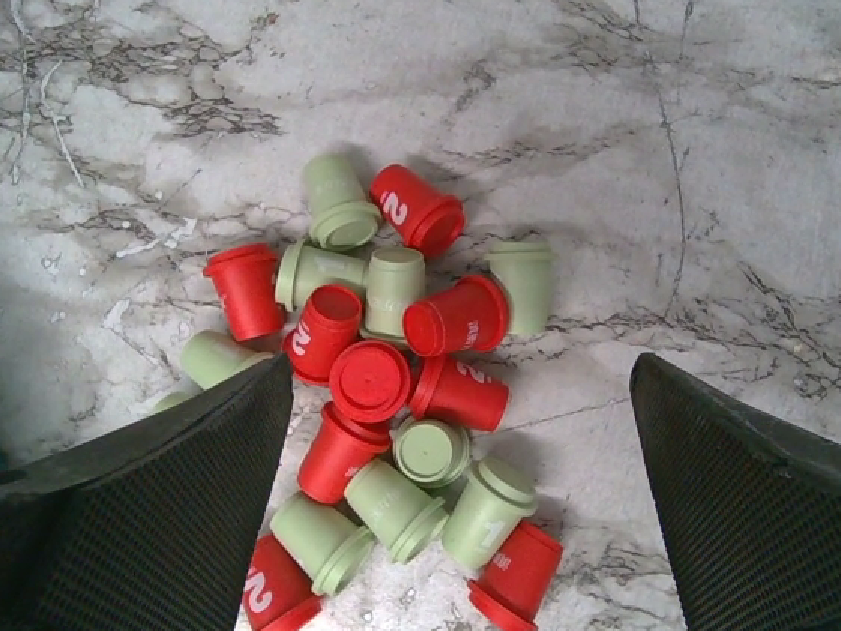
(1) Tell me how far into the scene the green-lidded cup at <328, 546> sits, measured from the camera.
A: 17 inches
B: 10 inches
Solution: B: 10 inches
(2) From the wrist camera, does the green-lidded cup at <328, 546> show up left or right of the gripper?
A: right
B: left
Solution: B: left
